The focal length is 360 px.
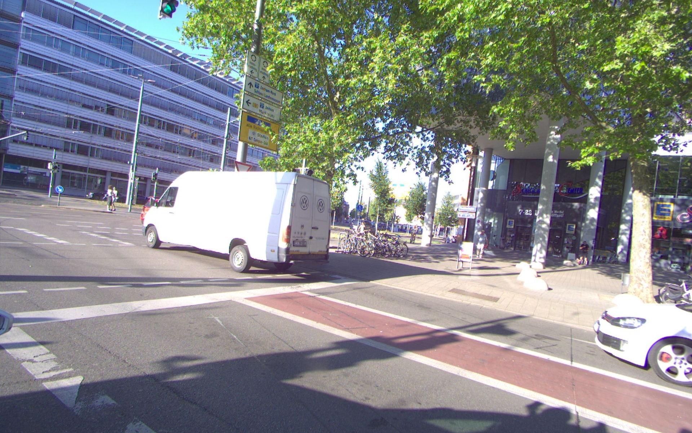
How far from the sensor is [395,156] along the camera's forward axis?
21.8 m

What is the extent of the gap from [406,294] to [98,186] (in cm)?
6548

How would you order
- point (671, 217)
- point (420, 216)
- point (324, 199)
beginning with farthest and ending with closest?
point (420, 216)
point (671, 217)
point (324, 199)

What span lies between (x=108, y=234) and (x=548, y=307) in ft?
49.8

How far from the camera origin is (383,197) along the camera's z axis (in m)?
37.4

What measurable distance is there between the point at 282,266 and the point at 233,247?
174cm

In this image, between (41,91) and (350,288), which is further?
(41,91)

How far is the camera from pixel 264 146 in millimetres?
15323

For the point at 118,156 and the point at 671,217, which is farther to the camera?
the point at 118,156

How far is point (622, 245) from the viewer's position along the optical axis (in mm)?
31712

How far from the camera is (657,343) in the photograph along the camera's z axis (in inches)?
195

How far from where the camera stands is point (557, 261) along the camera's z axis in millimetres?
27661

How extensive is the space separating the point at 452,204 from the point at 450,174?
33.9 metres

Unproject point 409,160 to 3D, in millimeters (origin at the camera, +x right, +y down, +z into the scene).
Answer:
(3089, -3183, 17750)

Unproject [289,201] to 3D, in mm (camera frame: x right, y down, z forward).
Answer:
(-1370, -571, 8446)

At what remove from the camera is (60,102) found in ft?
161

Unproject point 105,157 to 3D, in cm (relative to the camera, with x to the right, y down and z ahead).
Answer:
(-3648, -1004, 5367)

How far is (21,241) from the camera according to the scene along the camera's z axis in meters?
9.43

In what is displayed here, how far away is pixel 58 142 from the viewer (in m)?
49.2

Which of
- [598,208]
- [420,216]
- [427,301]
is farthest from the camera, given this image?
[420,216]

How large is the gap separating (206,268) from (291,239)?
2639 millimetres

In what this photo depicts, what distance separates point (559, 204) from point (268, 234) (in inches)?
1215

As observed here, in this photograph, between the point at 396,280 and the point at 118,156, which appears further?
the point at 118,156
